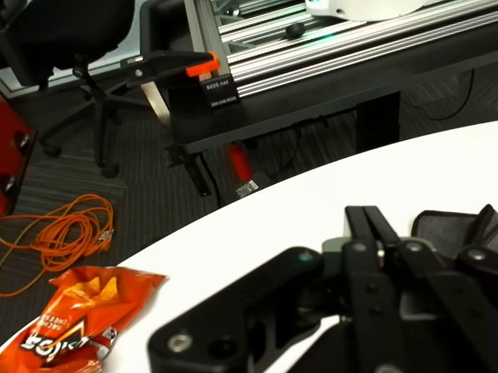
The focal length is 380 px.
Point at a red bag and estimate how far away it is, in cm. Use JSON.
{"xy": [77, 321], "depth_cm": 37.9}
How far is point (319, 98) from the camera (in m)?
0.441
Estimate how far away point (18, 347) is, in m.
0.363
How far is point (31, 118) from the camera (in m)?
1.949
